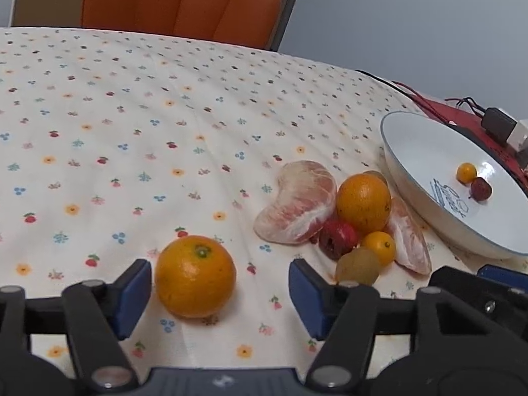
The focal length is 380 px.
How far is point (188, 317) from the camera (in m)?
0.17
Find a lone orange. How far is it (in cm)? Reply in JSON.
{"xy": [195, 276], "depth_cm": 16.2}
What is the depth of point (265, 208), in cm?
24.3
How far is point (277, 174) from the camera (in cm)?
28.7
